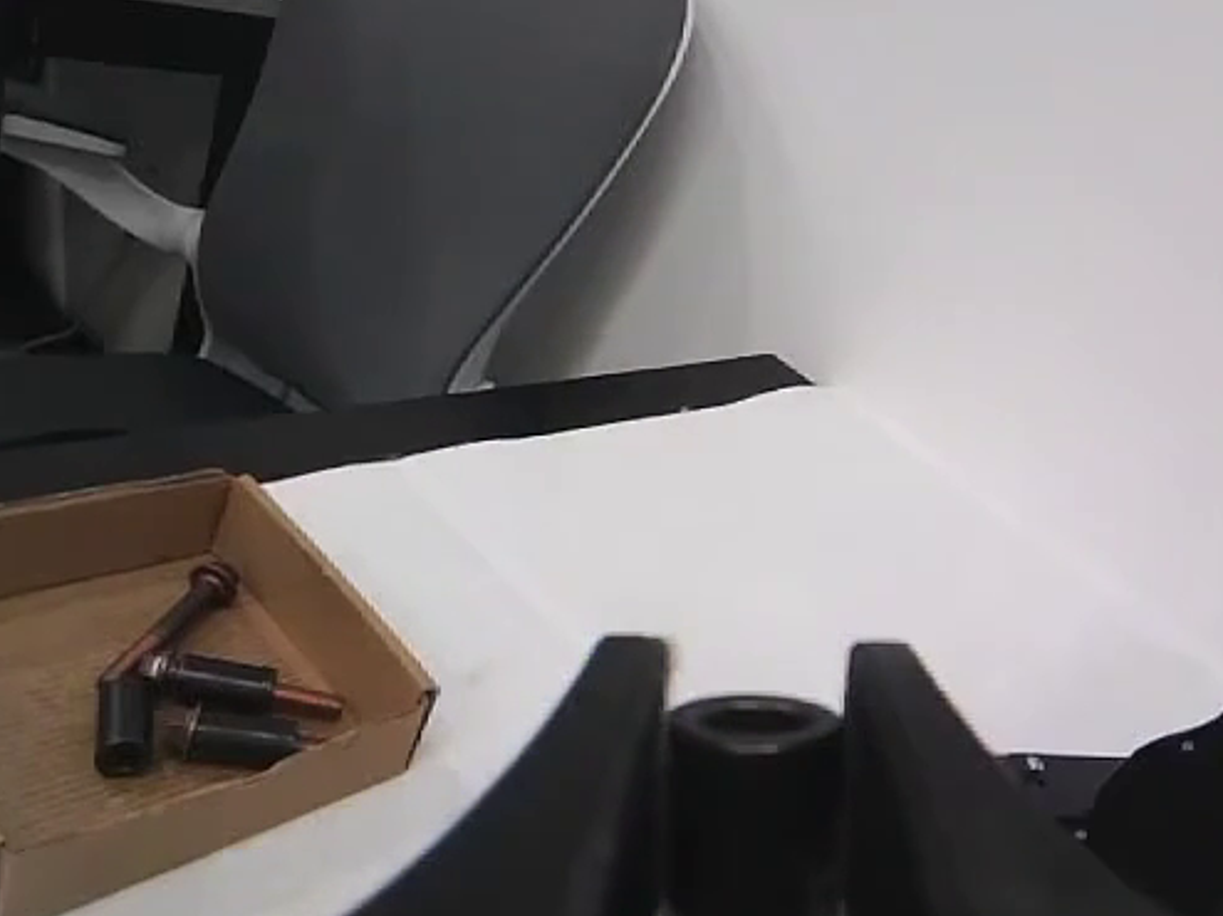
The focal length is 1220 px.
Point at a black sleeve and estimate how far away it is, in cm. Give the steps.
Location: (751, 852)
Endpoints: (666, 870), (840, 874)
Apparent size = √((840 − 666)² + (874 − 870)²) = 174 px
Physical size ≈ 1.5 cm
Depth = focal length × physical size ÷ apparent size = 1220 × 1.5 ÷ 174 = 10.5 cm
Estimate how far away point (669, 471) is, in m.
0.74
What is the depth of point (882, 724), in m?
0.10
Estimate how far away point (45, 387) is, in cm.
108.7
